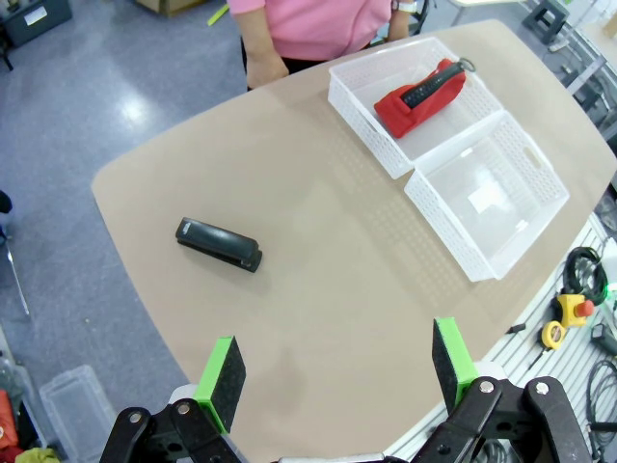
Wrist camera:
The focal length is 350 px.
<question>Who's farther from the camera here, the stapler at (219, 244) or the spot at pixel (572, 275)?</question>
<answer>The spot at pixel (572, 275).</answer>
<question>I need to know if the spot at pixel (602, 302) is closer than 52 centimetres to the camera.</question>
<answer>no</answer>
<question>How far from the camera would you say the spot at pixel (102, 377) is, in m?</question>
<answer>1.150 metres or so.</answer>
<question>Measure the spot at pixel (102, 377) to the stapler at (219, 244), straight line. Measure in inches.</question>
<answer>Around 45.4 inches.</answer>
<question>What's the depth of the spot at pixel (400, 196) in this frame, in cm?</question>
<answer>Depth: 56.1 centimetres.</answer>
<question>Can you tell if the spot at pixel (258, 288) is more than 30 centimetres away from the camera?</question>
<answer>yes</answer>
